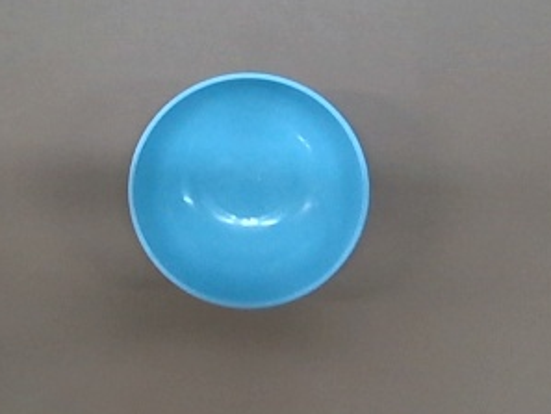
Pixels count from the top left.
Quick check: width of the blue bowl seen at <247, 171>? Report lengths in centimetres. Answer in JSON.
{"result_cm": 13.5}
